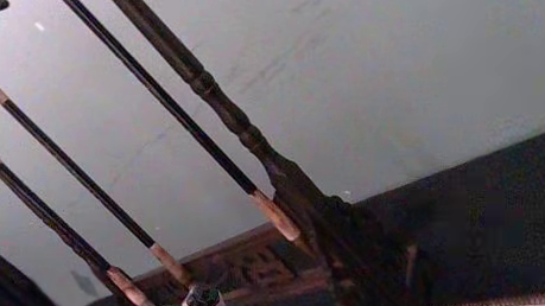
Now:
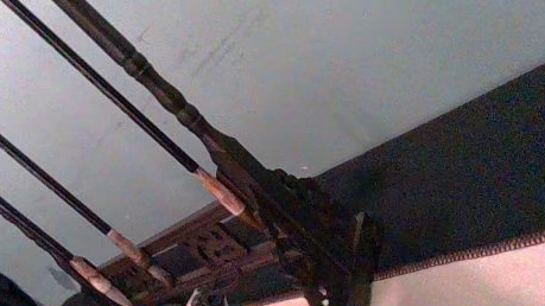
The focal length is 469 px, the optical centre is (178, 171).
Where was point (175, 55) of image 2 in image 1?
[225, 71]
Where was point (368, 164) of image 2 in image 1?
[418, 194]
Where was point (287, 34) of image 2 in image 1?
[344, 58]
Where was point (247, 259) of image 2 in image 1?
[293, 284]
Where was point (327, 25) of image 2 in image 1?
[386, 51]
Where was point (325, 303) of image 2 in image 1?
out of view
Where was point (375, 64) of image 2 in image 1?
[433, 94]
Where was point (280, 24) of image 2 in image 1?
[338, 47]
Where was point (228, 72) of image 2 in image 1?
[278, 92]
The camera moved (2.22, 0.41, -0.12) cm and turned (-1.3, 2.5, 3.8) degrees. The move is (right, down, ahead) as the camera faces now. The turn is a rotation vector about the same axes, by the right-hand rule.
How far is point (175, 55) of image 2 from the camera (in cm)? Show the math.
In image 1: (225, 71)
Lens distortion: small
Corrected for the turn = (225, 71) rotated by (1.3, -2.5, -3.8) degrees = (198, 58)
Shift in x = 198 − 175 = 23 px
Pixels from centre = 198 − 178 = 20 px
Depth = (focal length × move right − pixels from centre × move ahead) ÷ shift = (469 × 2.22 − 20 × (-0.12)) ÷ 23 = (1041.18 − (-2.4)) ÷ 23 = 1043.58 ÷ 23 = 45.4 cm
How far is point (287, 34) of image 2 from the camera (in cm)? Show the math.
In image 1: (344, 58)
Lens distortion: small
Corrected for the turn = (344, 58) rotated by (1.3, -2.5, -3.8) degrees = (314, 38)
Shift in x = 314 − 287 = 27 px
Pixels from centre = 314 − 178 = 136 px
Depth = (focal length × move right − pixels from centre × move ahead) ÷ shift = (469 × 2.22 − 136 × (-0.12)) ÷ 27 = (1041.18 − (-16.32)) ÷ 27 = 1057.5 ÷ 27 = 39.2 cm
